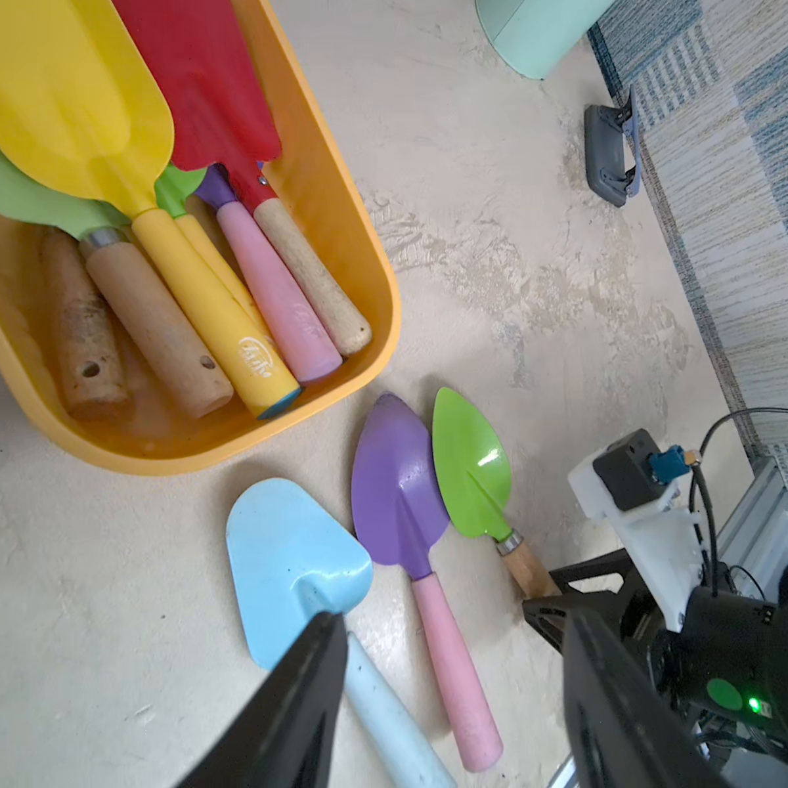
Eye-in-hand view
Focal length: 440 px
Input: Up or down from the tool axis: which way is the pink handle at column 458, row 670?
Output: down
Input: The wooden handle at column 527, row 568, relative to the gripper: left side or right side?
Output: right
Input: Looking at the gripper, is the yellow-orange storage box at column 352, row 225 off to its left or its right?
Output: left
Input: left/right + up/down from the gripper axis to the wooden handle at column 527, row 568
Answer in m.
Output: 0.05 metres right / 0.16 metres down
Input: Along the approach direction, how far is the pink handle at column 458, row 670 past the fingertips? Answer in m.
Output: 0.10 metres
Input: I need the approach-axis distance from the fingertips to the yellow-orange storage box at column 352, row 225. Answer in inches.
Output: 8 inches
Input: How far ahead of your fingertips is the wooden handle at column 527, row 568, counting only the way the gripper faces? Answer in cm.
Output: 16 centimetres
